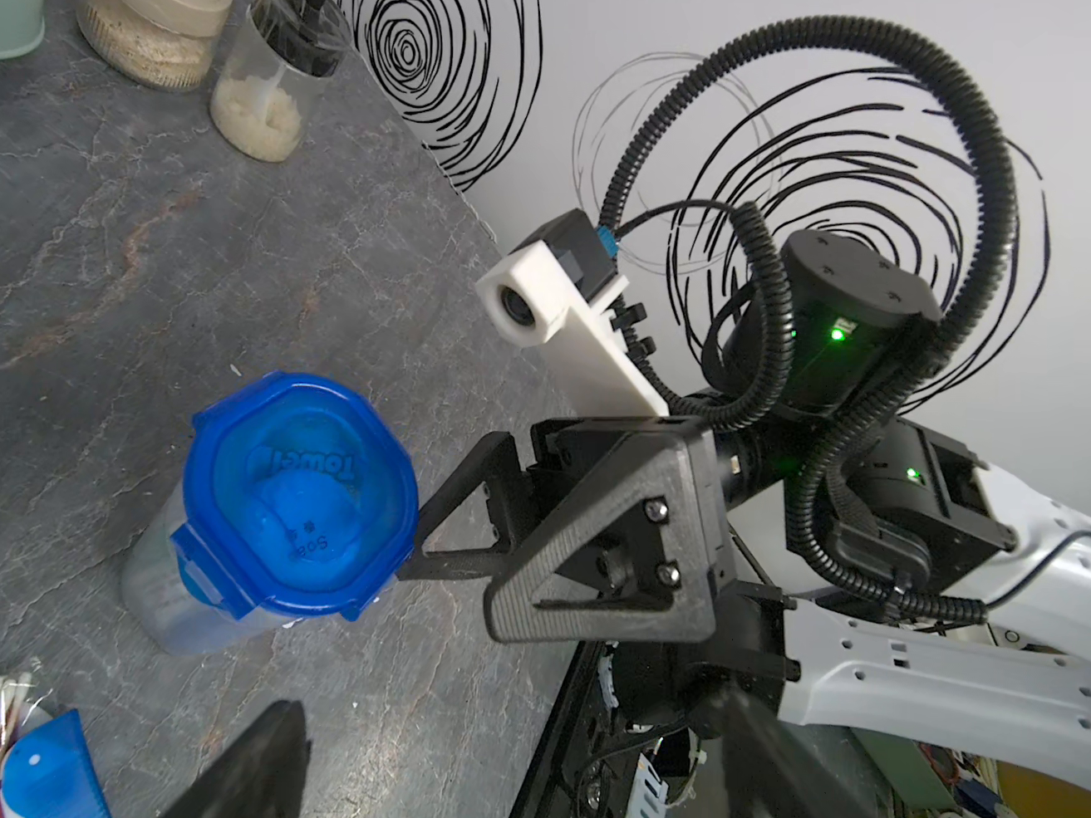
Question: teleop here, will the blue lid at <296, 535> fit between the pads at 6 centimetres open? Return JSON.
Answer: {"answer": false}

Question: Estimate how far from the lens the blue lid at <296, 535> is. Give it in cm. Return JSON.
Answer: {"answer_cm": 19.2}

